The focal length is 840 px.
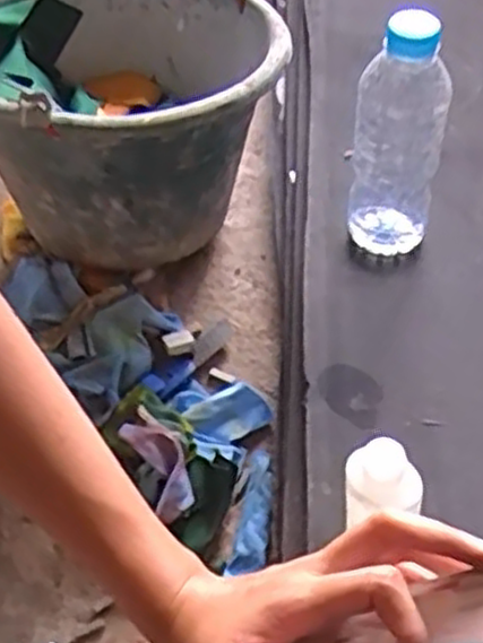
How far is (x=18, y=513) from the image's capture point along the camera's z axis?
54.5cm

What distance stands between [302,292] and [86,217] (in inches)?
6.40

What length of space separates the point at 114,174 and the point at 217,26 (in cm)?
18.4

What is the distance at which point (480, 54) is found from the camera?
73.4cm

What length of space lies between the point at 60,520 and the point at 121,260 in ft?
0.97

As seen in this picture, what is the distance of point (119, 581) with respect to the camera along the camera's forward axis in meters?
0.37

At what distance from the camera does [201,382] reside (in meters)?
0.61

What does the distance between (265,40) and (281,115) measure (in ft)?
0.33

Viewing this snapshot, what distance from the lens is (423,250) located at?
59.2 centimetres

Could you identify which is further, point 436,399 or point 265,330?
point 265,330

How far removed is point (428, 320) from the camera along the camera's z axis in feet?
1.81

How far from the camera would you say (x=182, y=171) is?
0.58m

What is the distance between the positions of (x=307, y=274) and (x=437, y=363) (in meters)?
0.11

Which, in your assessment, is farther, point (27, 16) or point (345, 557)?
point (27, 16)

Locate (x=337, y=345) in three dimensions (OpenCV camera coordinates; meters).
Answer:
(0.063, 0.015, 0.541)

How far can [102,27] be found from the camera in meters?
0.71

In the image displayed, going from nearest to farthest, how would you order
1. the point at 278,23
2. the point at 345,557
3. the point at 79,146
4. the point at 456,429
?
1. the point at 345,557
2. the point at 456,429
3. the point at 79,146
4. the point at 278,23

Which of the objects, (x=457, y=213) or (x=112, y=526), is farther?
(x=457, y=213)

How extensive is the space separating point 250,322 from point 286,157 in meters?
0.15

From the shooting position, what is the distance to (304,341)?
548 mm

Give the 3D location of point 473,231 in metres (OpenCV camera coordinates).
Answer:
(0.169, -0.066, 0.602)

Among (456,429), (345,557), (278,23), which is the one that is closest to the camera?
(345,557)

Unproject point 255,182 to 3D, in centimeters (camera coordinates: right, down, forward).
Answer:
(1.2, -12.2, 73.8)
